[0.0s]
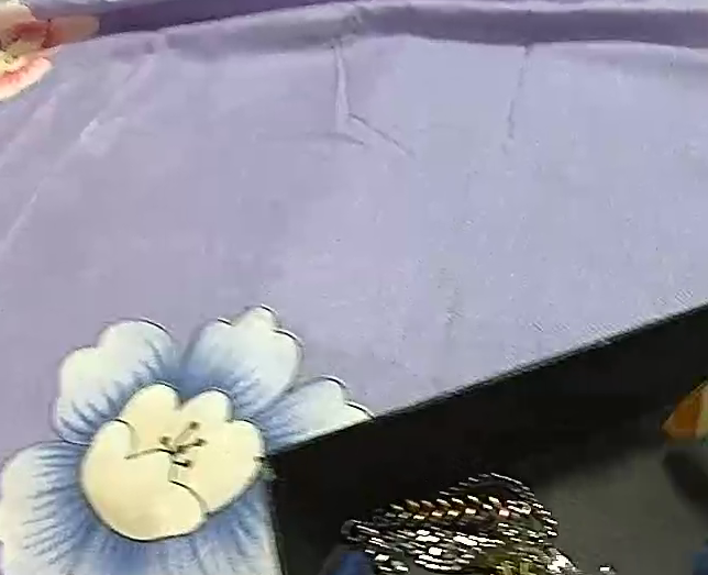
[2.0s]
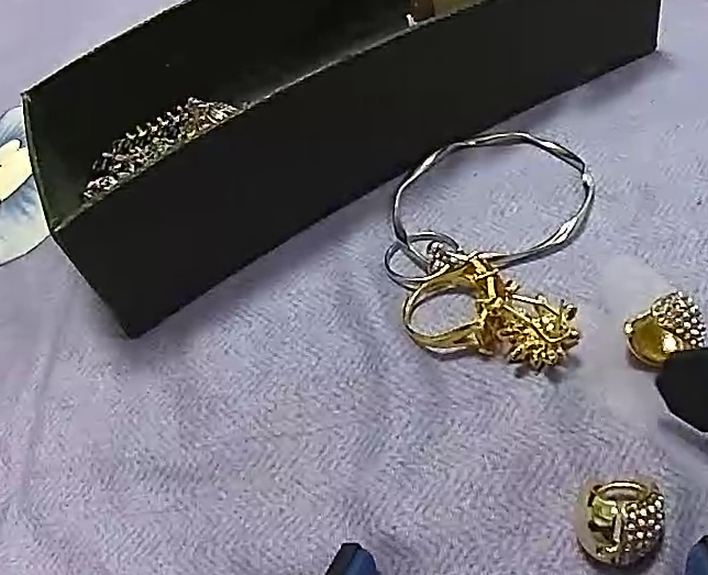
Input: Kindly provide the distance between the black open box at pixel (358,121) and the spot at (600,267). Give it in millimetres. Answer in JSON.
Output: {"result_mm": 72}
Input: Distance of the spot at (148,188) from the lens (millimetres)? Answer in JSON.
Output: {"result_mm": 152}
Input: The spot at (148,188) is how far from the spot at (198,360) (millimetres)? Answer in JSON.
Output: {"result_mm": 43}
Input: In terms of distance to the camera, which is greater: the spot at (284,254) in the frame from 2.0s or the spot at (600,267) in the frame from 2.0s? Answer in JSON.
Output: {"result": "spot at (284,254) in the frame from 2.0s"}
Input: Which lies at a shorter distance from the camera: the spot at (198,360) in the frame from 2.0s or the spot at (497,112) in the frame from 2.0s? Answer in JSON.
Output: {"result": "spot at (198,360) in the frame from 2.0s"}
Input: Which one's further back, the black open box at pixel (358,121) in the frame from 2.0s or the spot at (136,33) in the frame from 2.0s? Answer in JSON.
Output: {"result": "spot at (136,33) in the frame from 2.0s"}
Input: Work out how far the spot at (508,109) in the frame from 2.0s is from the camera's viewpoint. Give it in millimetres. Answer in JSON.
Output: {"result_mm": 195}
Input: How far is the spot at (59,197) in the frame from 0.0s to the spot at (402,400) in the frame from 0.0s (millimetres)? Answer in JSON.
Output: {"result_mm": 229}
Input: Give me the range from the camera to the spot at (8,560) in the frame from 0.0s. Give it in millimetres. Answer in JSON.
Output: {"result_mm": 191}
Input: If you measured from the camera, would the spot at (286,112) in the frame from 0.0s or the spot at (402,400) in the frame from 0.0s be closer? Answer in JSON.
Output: {"result": "spot at (402,400) in the frame from 0.0s"}
